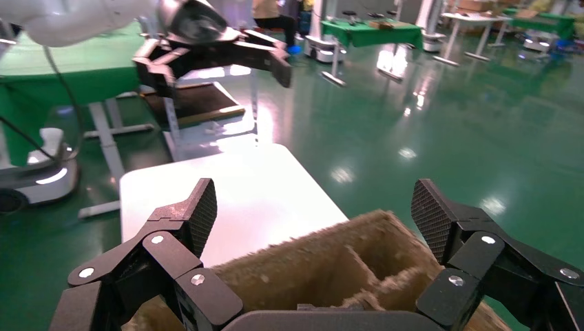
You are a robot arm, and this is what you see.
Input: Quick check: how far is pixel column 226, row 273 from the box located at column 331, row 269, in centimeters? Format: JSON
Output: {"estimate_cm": 16.8}
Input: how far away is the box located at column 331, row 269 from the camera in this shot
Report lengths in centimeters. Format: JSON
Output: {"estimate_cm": 46.1}
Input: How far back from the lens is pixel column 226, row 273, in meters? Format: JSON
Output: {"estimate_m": 0.375}
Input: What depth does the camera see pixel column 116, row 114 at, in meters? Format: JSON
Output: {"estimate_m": 2.273}
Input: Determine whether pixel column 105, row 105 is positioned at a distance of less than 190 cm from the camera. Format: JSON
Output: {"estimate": false}
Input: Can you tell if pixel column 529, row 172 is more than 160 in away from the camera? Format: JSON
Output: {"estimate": false}
